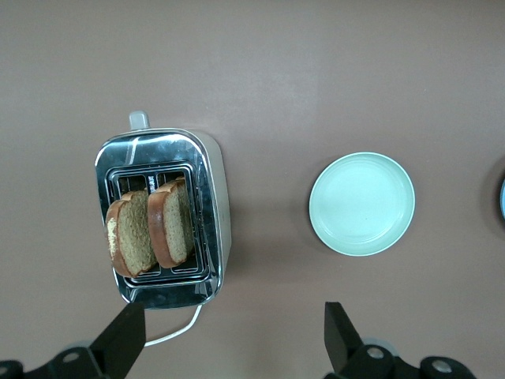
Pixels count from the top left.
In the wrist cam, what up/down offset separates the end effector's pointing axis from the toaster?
8.6 cm up

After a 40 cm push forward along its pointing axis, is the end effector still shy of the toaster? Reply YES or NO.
NO

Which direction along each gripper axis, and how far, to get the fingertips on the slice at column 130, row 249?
14.6 cm left, 2.7 cm down, 21.7 cm forward

